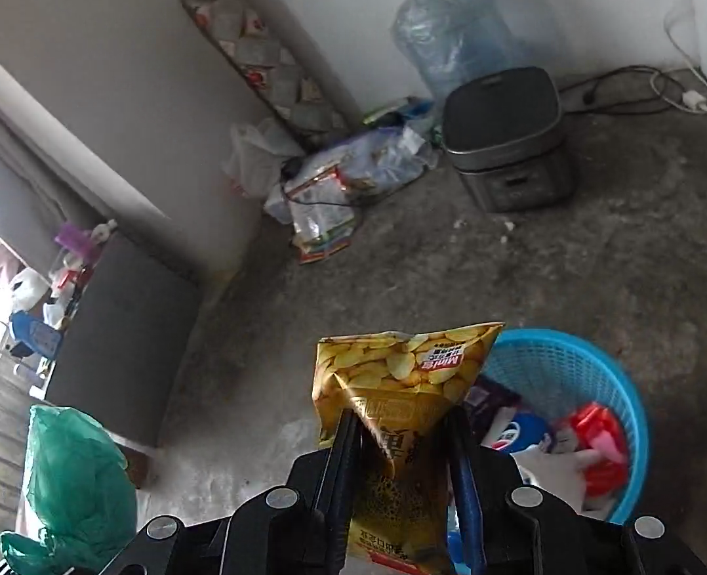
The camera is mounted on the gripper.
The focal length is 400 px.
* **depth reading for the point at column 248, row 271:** 1.222 m
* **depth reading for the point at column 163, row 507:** 0.902 m
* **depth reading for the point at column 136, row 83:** 1.003 m
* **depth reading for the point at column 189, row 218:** 1.187 m
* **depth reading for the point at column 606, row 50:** 0.773 m
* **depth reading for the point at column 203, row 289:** 1.347 m
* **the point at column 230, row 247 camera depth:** 1.296 m
